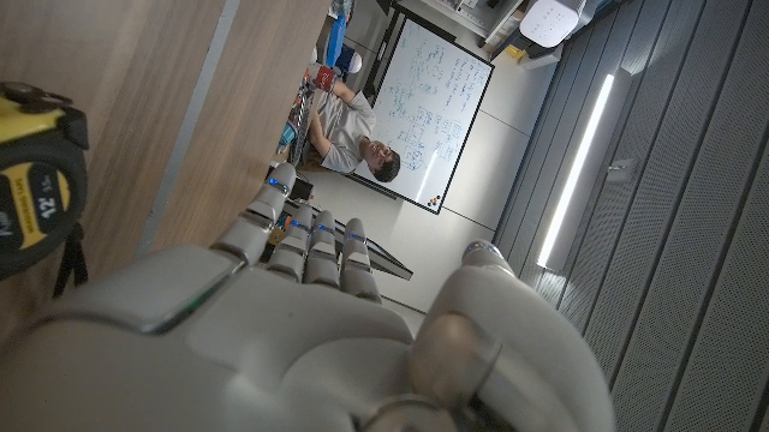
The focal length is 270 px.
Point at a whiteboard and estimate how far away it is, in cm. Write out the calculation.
Position in the image: (436, 76)
Endpoints: (377, 99), (467, 133)
Apparent size = sqrt((467 - 377)^2 + (133 - 99)^2) = 96 px
True size ≈ 70.5 cm
Distance = focal length * true size / apparent size = 270 * 70.5 / 96 = 198.3 cm
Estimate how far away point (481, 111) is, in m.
2.209
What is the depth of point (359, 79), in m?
2.005
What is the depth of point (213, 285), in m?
0.065
